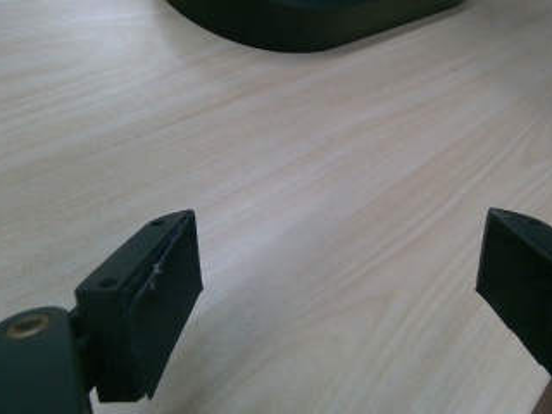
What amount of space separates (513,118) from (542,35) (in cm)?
14.2

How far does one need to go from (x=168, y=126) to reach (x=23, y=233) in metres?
0.071

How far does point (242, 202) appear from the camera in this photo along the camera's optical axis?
164mm

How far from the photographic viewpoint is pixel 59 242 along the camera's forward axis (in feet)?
0.458

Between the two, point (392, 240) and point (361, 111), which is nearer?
point (392, 240)

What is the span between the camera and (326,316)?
0.146 metres

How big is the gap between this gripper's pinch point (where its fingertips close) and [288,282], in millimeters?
46

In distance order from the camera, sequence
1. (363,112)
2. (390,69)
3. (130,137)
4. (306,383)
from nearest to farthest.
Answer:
1. (306,383)
2. (130,137)
3. (363,112)
4. (390,69)

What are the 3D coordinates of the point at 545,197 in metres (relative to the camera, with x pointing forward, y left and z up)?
(0.209, -0.160, 0.006)

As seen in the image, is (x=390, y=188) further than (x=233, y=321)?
Yes

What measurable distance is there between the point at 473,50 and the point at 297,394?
27.3 cm

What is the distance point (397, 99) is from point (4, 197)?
20.0cm

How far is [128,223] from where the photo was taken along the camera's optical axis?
148 mm

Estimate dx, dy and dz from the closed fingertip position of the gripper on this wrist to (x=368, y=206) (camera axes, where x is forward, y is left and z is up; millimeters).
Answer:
(65, -26, 8)

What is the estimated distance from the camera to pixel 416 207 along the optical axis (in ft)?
0.601

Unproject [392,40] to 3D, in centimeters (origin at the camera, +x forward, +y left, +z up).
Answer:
(25.3, -8.1, 11.5)

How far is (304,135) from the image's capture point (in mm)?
191

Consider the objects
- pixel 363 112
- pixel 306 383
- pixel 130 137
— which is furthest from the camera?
pixel 363 112

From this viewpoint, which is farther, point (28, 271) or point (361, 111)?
point (361, 111)

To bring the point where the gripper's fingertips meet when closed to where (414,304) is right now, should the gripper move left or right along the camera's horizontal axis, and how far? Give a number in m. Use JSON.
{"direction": "right", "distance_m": 0.042}

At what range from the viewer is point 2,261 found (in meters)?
0.133

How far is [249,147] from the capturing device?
0.180 metres

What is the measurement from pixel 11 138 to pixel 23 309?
71mm

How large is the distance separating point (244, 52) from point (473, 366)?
0.193m

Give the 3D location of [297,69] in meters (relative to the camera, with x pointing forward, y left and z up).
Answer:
(0.215, -0.013, 0.079)

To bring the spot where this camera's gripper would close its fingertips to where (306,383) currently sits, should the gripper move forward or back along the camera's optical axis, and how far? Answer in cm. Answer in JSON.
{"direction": "forward", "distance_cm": 2.0}

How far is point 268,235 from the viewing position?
6.24 inches
